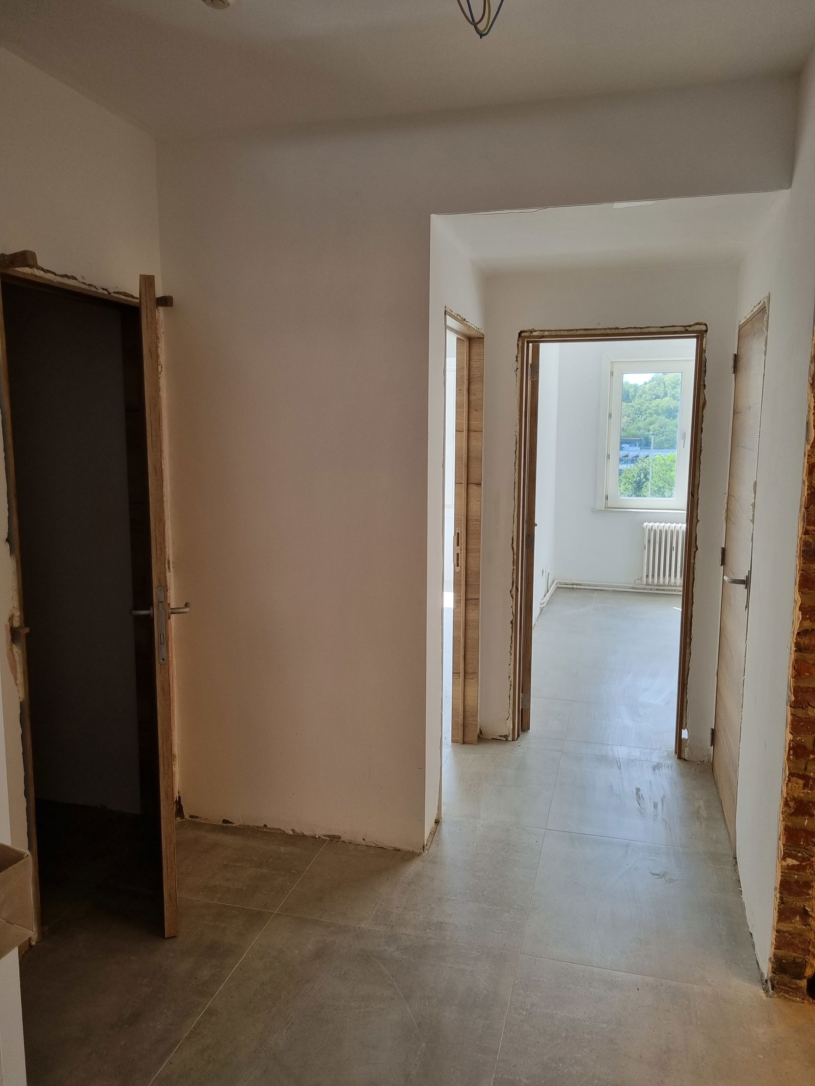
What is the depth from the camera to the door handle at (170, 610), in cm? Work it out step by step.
Edge pixels: (131, 615), (189, 608)
Actual size across the line of sight ≈ 18.2 cm
Apparent size = √((189 − 131)² + (615 − 608)²) = 58 px
Focal length ≈ 820 px
Distance = focal length × actual size ÷ apparent size = 820 × 18.2 ÷ 58 = 257.3 cm
